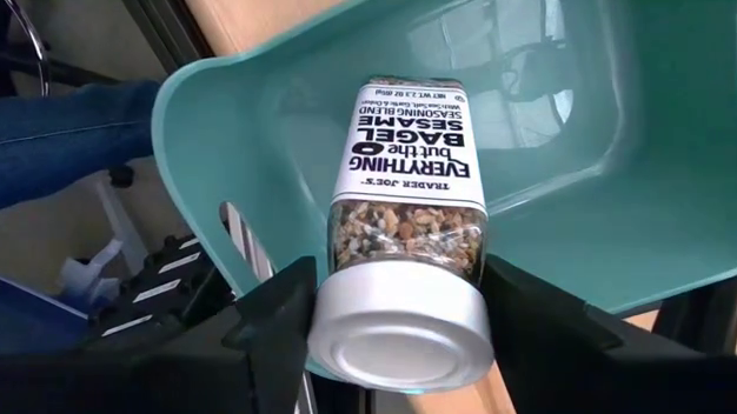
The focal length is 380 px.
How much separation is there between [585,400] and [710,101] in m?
0.15

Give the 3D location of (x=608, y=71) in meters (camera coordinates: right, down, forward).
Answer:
(0.115, -0.065, 0.183)

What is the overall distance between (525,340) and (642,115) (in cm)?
16.3

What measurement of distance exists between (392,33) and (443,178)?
0.342 ft

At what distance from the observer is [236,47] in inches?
7.18

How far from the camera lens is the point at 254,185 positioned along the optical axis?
0.18 metres

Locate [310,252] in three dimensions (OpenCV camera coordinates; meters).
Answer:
(-0.031, 0.024, 0.203)

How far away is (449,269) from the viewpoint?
9.2cm

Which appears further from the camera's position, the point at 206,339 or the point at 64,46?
the point at 64,46

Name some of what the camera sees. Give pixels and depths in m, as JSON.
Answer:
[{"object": "teal bin", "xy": [603, 219], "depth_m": 0.186}]

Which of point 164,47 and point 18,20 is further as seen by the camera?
point 18,20

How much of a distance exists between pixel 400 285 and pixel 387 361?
0.03m

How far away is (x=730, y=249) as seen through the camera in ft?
0.49

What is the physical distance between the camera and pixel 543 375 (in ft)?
0.25

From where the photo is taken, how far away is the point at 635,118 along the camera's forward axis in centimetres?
18.8

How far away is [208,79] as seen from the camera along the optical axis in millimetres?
124

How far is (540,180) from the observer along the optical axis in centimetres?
20.8

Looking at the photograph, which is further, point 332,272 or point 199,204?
point 199,204
